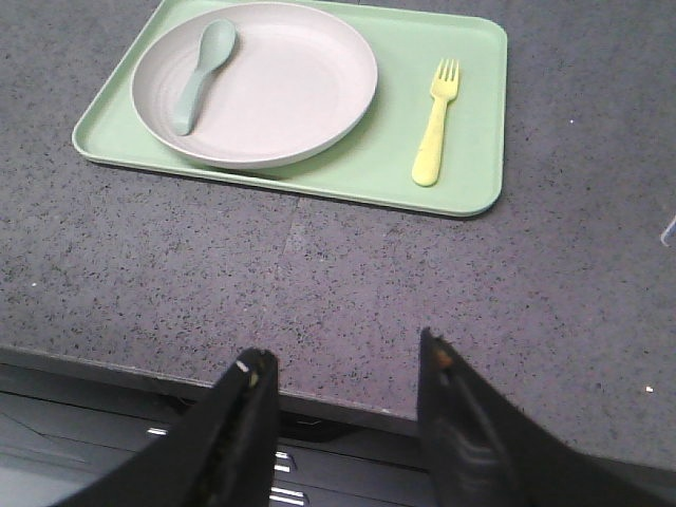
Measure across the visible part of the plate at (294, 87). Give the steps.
Actual size ≈ 22.3 cm
Edge pixels: (132, 101), (376, 70)
Size in pixels = √((376 − 132)² + (101 − 70)²) = 246 px
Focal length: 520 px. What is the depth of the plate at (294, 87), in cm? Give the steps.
Depth = focal length × actual size / size in pixels = 520 × 22.3 / 246 = 47.1 cm
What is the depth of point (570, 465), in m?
0.068
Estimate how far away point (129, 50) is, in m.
0.536
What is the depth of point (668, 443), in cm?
32.1
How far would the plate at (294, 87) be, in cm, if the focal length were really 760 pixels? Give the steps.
Depth = focal length × actual size / size in pixels = 760 × 22.3 / 246 = 68.9 cm
